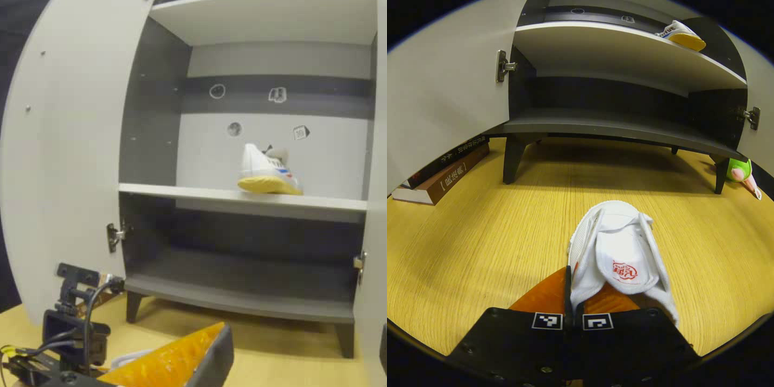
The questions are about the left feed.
the point at <112, 159> depth beyond the point at <103, 44> (metres): 0.098
depth to the point at <110, 58> (metres): 0.493
the point at <108, 384> vs the point at <340, 36> nearer camera: point at <108, 384>
depth of the point at <54, 166> (metres): 0.429
lens-to-point at <384, 94> distance (metres): 0.317
Euclidean distance the point at <108, 384> to the point at <54, 166> (metres): 0.415
